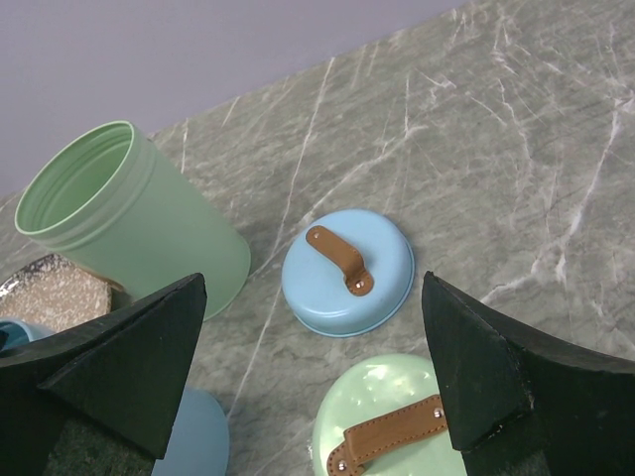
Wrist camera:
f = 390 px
I wonder if the green lid at [397, 426] is further away from the camera than the blue lid at [347, 270]. True or false? -> False.
I wonder if the point at [316, 161] is further away from the camera than the open green tin at [129, 218]. True or false? -> True.
I wonder if the point at [410, 211] is further away from the camera than the point at [62, 133]. True or false? -> False.
I wonder if the point at [376, 171] is further away from the camera than the point at [36, 128]. True or false? -> False.
Roughly how far is the open green tin at [129, 218] from the green lid at [397, 426] in the actual scene? -> Approx. 8.5 inches.
